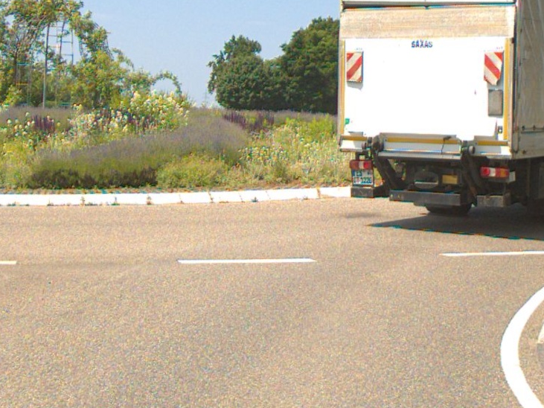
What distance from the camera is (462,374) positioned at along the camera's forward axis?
7.44 meters

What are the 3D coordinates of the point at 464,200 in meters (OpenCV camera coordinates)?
(2.52, -0.04, 15.73)

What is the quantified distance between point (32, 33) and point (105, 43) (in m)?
2.08

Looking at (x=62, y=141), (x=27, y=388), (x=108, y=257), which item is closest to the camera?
(x=27, y=388)

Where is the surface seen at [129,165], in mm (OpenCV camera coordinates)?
(-2378, -609, 19965)

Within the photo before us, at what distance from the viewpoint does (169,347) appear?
26.5 feet

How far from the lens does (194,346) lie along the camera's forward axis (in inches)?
316

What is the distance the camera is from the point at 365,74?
15.8 m

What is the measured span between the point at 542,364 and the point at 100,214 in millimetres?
10491

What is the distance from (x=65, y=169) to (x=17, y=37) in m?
10.6

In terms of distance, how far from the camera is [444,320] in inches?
366

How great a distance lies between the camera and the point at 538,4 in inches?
601

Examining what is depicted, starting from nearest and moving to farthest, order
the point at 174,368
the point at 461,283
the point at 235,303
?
the point at 174,368 → the point at 235,303 → the point at 461,283

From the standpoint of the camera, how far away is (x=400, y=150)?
1561 centimetres

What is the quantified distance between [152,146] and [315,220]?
479cm

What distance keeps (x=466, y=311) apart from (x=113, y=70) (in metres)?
19.0

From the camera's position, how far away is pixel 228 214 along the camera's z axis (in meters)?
17.8

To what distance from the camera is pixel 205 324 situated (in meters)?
8.87

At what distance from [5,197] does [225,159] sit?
4496mm

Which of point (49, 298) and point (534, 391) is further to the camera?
point (49, 298)

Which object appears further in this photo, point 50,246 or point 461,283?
point 50,246

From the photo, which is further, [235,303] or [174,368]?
[235,303]

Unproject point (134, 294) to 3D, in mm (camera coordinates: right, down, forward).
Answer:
(-1151, 717, 10135)
